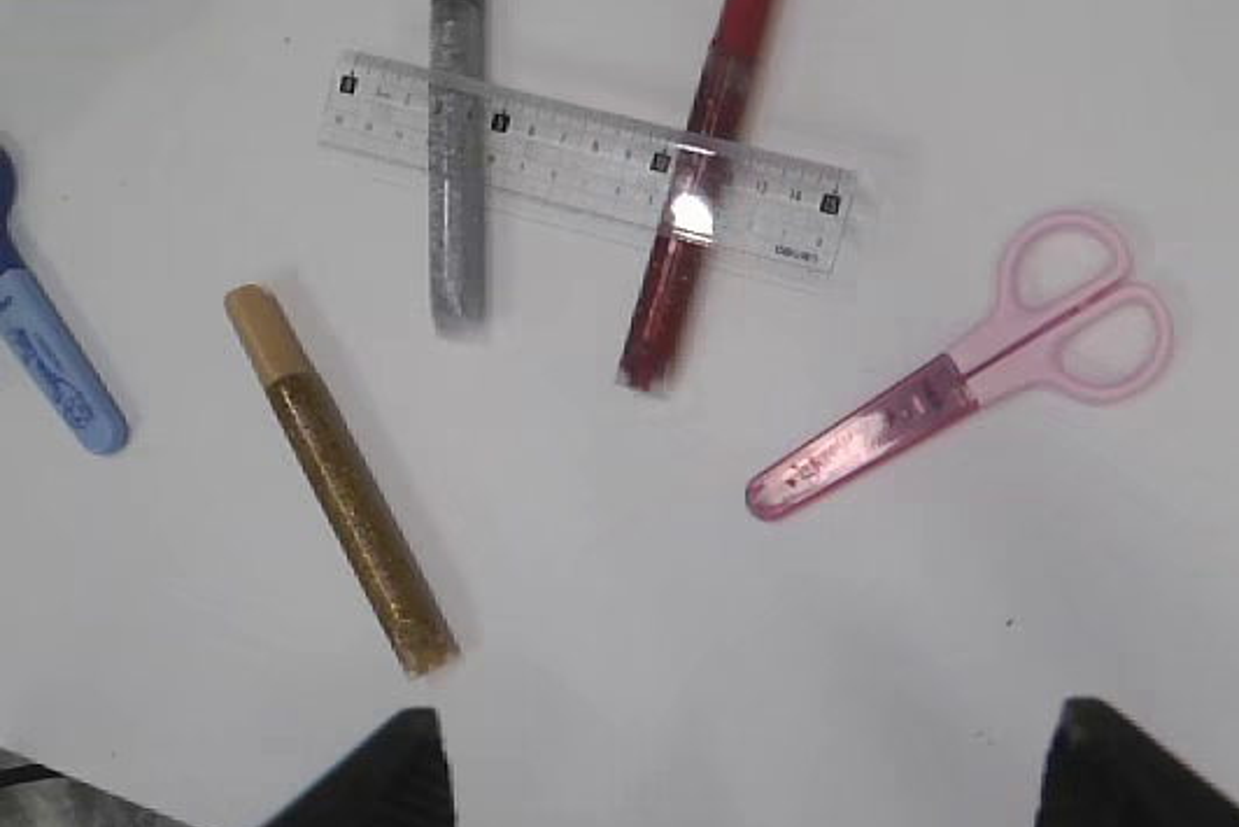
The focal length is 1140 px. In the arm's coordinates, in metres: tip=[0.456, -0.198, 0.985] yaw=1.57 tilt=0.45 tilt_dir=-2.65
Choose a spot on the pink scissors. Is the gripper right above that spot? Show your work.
Pink scissors: at (967, 401)
Spot straight below the gripper: (888, 566)
Offset right in the image: about 0.021 m
Offset up in the image: about 0.045 m
Image right, in the arm's axes = (cos(yaw), sin(yaw)) = (cos(1.57), sin(1.57)) = (0.001, 1.000)
Image up, in the arm's axes = (-sin(yaw), cos(yaw)) = (-1.000, 0.001)
Move = offset right * image right + offset up * image up = 0.021 * (0.001, 1.000) + 0.045 * (-1.000, 0.001) = (-0.045, 0.021) m
Goal = tip + move = (0.456, -0.198) + (-0.045, 0.021) = (0.411, -0.177) m
Distance to move = sqrt((-0.045)^2 + 0.021^2) = 0.050 m
Lined up (within 0.02 m)? 0.050 >= 0.02, so no
